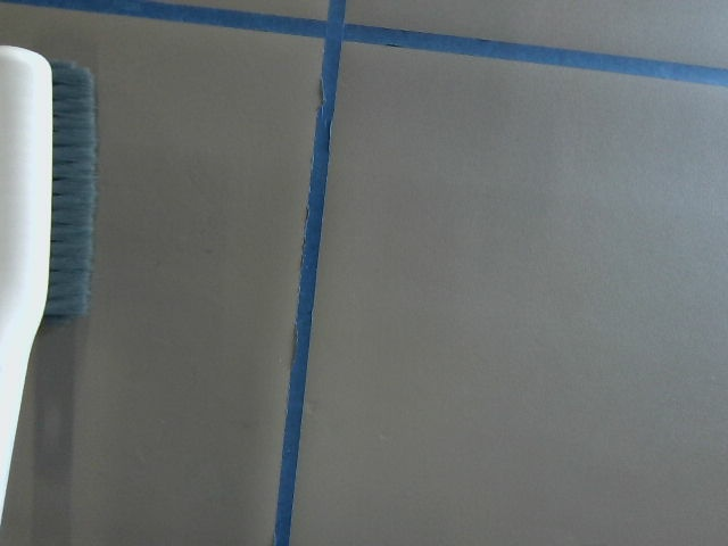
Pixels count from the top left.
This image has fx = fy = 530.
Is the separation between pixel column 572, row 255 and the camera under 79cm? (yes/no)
yes
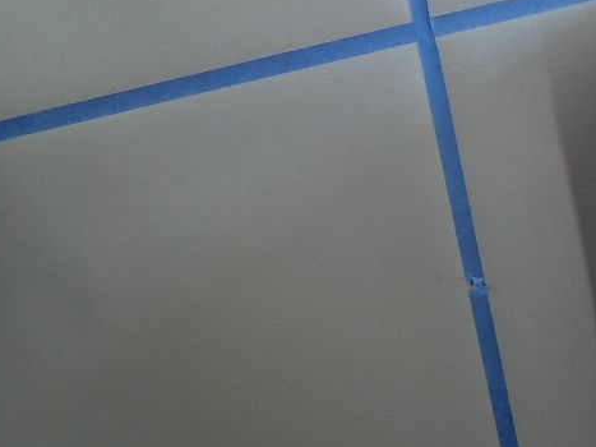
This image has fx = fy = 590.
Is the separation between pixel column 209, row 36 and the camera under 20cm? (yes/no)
no
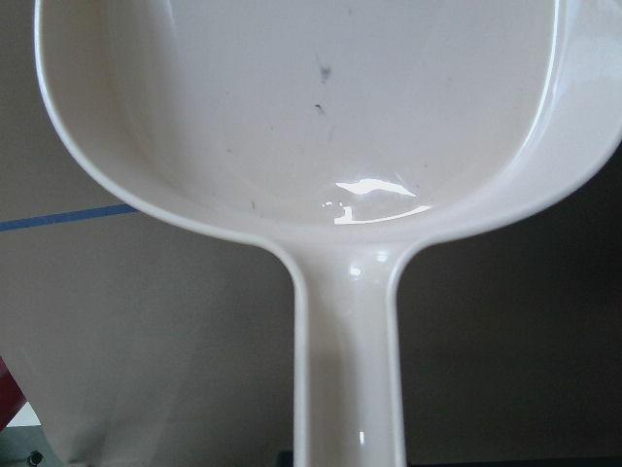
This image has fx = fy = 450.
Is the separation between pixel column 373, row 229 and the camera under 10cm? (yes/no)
no
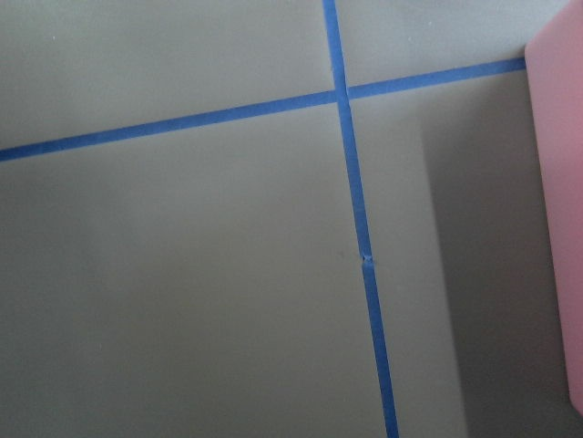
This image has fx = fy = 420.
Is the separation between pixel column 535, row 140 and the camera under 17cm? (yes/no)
no
